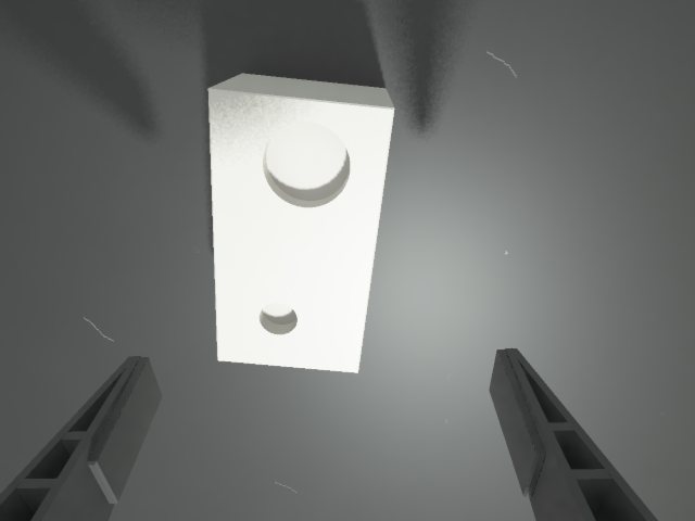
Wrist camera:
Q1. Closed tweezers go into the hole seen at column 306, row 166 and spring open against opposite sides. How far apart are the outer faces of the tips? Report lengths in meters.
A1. ~0.03 m.

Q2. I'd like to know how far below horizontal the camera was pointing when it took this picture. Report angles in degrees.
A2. ~63 deg.

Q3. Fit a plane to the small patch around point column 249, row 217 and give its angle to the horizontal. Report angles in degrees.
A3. ~0 deg.

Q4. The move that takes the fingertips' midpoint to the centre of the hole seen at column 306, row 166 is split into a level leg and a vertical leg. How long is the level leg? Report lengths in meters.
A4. ~0.05 m.

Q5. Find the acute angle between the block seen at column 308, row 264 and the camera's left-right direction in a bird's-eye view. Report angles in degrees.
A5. ~84 deg.

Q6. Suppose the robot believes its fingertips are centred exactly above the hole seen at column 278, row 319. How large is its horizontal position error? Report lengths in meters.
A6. ~0.02 m.

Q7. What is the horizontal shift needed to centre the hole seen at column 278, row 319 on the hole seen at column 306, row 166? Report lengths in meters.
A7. ~0.06 m.

